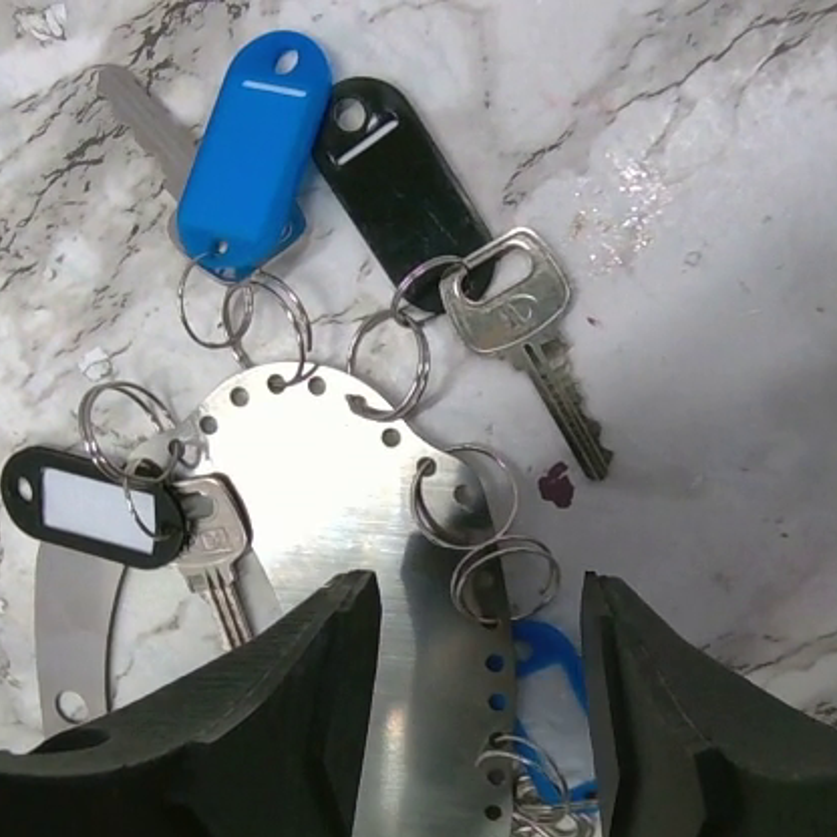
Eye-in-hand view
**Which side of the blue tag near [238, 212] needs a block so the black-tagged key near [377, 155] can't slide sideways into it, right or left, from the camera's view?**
Right.

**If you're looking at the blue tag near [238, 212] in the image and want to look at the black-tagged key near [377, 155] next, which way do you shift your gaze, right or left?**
Right.

